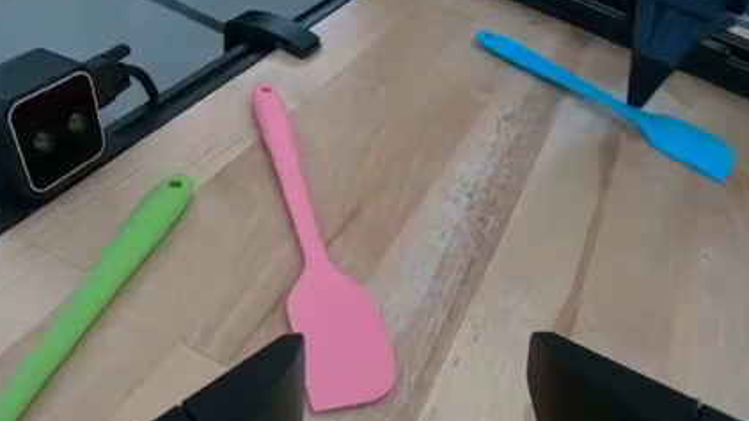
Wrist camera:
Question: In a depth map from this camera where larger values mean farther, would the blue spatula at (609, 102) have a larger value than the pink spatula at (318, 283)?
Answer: yes

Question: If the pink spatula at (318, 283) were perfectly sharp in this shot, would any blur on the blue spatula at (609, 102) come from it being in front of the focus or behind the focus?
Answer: behind the focus

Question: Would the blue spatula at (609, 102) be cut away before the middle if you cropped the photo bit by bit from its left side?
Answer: no

